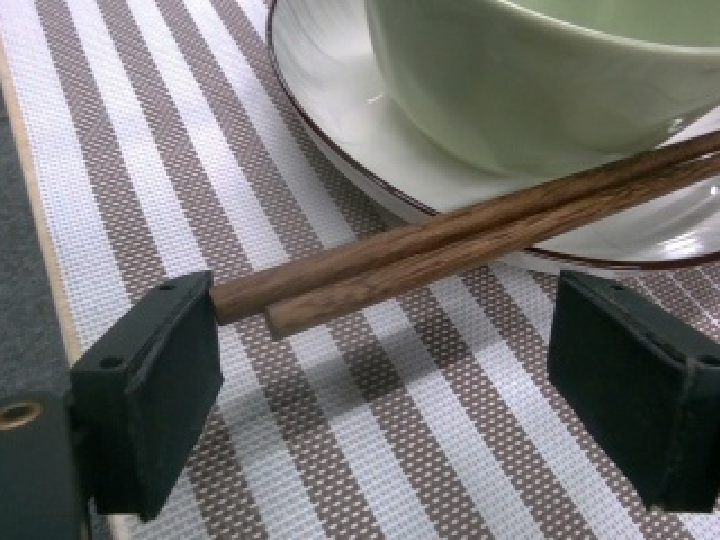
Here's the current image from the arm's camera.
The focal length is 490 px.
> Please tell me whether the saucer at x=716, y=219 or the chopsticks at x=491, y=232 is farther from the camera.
Looks like the saucer.
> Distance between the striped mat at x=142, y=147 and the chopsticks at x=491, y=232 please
They're about 0.117m apart.
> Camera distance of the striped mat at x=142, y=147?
0.159m.
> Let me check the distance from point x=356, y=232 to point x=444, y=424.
It comes to 0.063m.
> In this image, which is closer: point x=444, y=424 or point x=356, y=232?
Point x=444, y=424 is closer to the camera.
